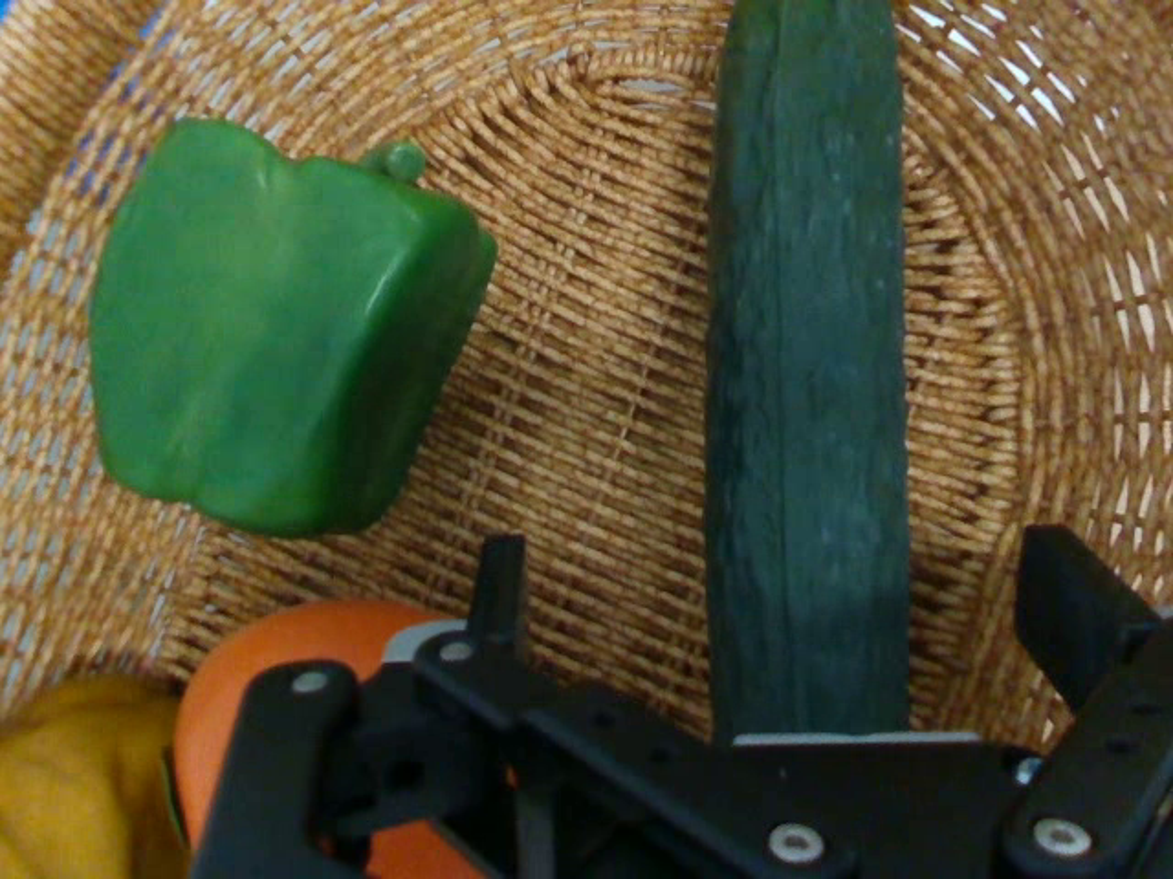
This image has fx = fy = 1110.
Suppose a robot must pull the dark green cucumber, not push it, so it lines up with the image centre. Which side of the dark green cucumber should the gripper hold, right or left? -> left
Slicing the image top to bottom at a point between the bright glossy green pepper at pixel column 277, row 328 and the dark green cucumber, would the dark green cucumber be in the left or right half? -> right
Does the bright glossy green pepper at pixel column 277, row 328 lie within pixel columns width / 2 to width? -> no
